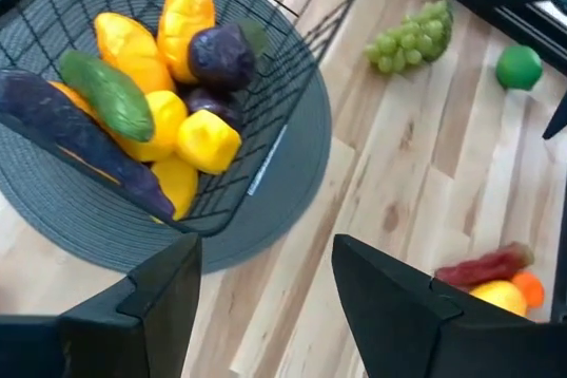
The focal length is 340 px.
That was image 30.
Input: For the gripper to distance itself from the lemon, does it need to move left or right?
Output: left
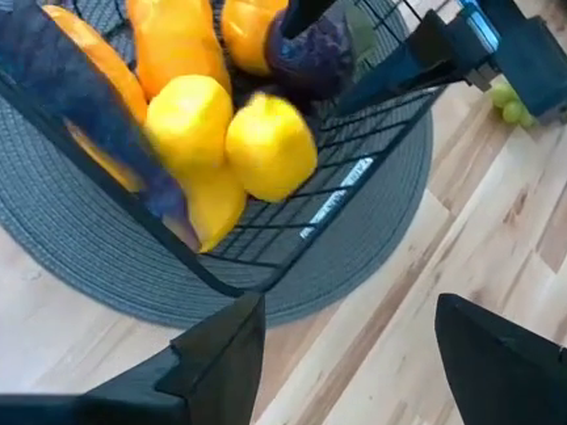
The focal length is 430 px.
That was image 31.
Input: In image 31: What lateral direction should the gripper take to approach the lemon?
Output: left
